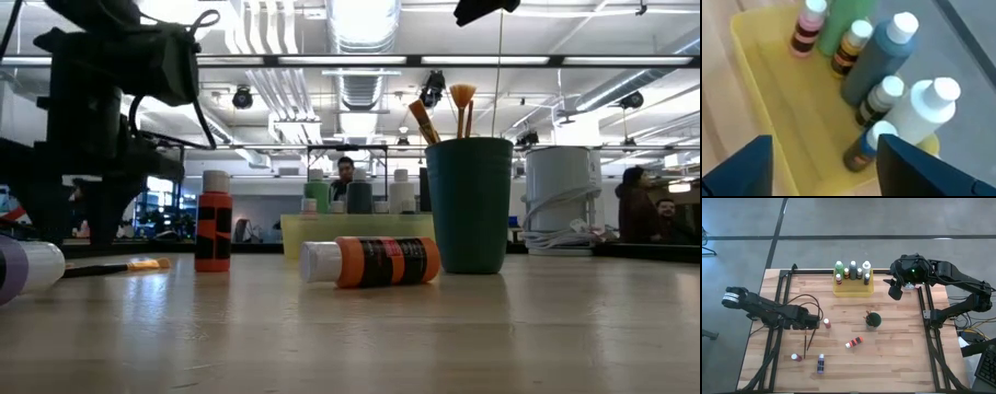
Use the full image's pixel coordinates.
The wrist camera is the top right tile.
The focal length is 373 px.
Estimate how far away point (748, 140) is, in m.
0.466
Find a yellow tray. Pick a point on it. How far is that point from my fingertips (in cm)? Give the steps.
Where the fingertips would meet: pixel (834, 152), depth ≈ 10.9 cm
Yellow tray: pixel (776, 105), depth ≈ 49.6 cm
Ahead = object depth - fingertip depth = 49.6 - 10.9 = 38.7 cm
Right of the fingertips ≈ -3.9 cm
Down from the fingertips ≈ 0.3 cm
Distance = √(ahead² + right² + down²) = √(38.7² + (-3.9)² + 0.3²) = 38.9 cm
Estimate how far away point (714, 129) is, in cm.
46.4
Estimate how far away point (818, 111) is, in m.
0.504
